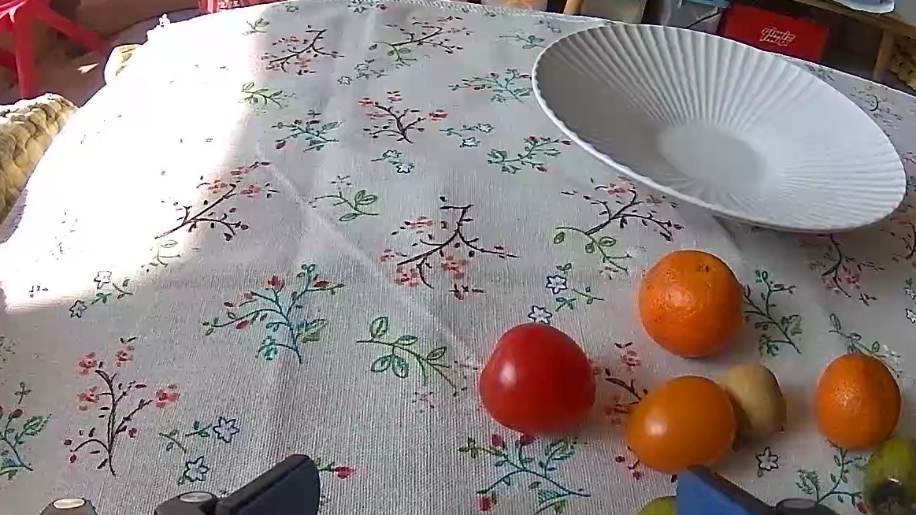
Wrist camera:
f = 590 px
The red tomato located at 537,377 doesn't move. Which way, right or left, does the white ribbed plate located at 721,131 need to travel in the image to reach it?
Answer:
left
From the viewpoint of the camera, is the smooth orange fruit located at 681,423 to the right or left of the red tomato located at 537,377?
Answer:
right
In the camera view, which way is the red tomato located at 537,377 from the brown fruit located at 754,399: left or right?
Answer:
left
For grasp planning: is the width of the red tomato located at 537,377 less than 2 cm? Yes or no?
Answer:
No
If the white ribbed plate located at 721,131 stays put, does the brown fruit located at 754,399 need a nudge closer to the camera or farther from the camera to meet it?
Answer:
farther
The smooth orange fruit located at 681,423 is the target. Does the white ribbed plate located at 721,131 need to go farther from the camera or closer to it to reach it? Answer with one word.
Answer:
closer
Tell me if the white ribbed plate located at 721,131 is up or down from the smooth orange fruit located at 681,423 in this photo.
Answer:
up
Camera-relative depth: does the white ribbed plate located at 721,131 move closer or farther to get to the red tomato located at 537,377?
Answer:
closer
